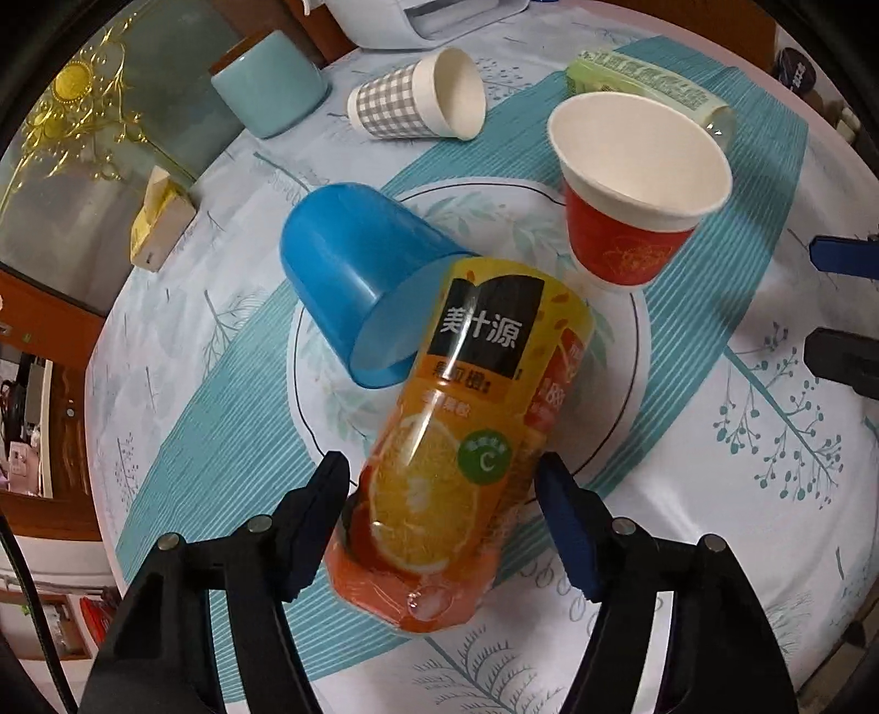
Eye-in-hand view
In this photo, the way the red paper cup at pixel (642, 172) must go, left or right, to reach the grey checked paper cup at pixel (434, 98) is left.
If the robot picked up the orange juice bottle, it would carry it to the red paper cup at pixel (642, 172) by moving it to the right in the frame.
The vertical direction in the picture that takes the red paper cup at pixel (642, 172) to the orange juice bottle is down.
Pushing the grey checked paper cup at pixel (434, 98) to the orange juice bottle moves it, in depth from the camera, closer
